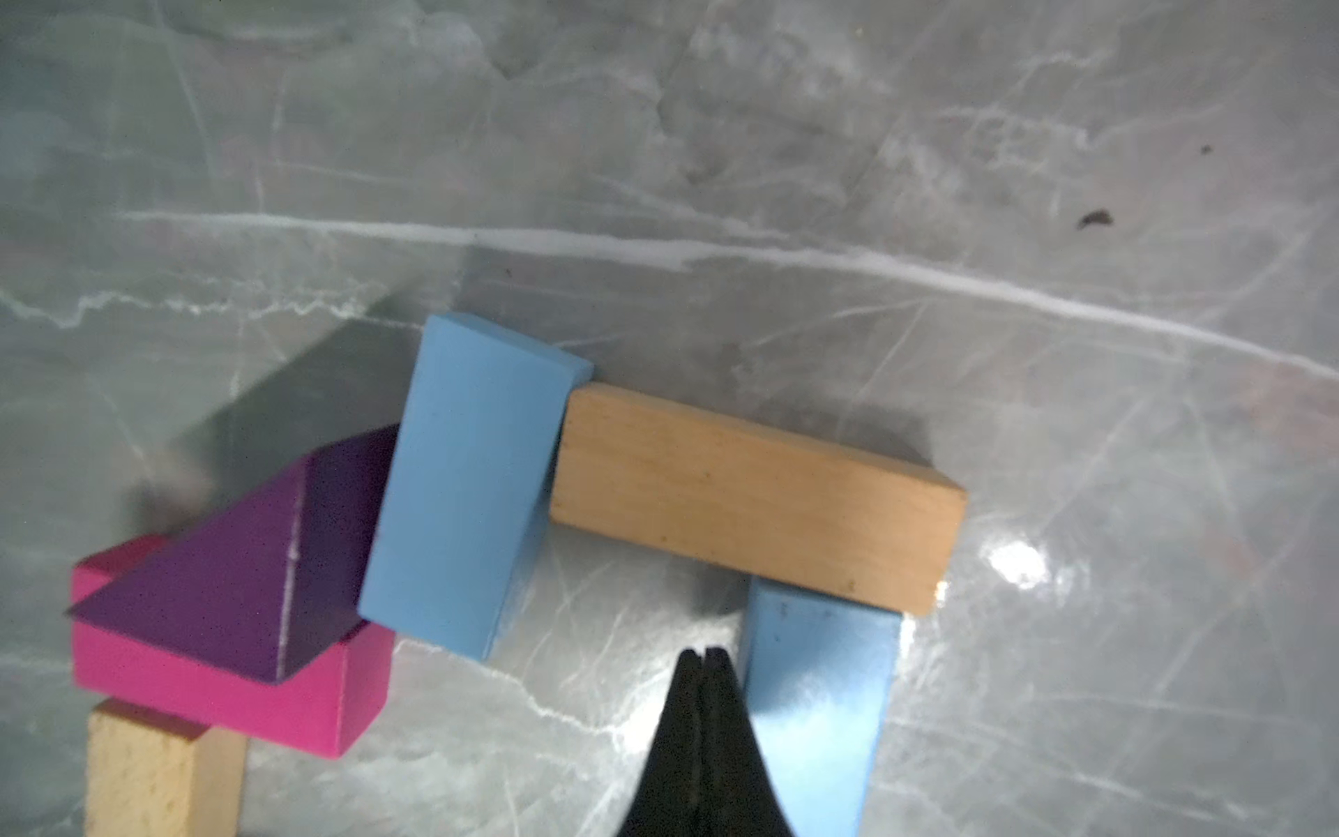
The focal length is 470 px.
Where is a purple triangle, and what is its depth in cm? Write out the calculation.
Location: (244, 597)
Opposite edges: (226, 509), (320, 653)
Size in pixels = √((320 − 226)² + (653 − 509)²) = 172 px
True size ≈ 3.0 cm
Depth = focal length × true size ÷ size in pixels = 470 × 3.0 ÷ 172 = 8.2 cm
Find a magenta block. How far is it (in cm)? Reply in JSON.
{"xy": [314, 713], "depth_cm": 9.9}
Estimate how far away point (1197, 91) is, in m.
0.09
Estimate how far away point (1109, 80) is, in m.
0.09
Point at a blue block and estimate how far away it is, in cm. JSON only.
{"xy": [462, 521], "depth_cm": 9.1}
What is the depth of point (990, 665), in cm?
10.6
